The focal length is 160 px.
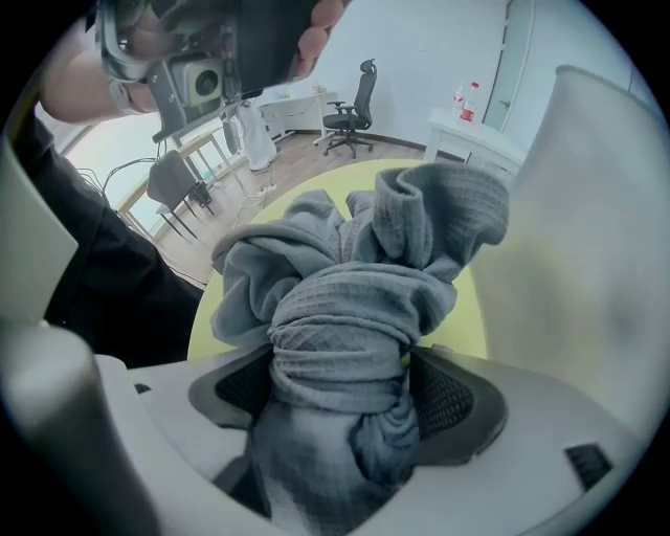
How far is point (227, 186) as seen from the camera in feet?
6.209

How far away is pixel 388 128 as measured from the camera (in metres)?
1.881

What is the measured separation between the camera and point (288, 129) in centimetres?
272.8

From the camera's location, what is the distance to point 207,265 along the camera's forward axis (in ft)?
4.088

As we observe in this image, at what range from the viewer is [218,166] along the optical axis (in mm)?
2148

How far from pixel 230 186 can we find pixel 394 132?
2530 millimetres

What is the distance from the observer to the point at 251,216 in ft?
4.747

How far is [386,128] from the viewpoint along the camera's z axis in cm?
190.1

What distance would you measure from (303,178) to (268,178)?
50.6cm

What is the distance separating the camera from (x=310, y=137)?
2422 millimetres

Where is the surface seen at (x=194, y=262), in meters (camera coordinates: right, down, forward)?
(-1.407, -0.048, 1.290)

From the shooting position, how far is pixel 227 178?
6.722 ft

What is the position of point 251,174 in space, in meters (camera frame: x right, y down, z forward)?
(-1.185, -1.333, 1.941)

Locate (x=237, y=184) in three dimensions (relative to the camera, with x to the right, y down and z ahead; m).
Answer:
(-1.352, -1.145, 1.863)
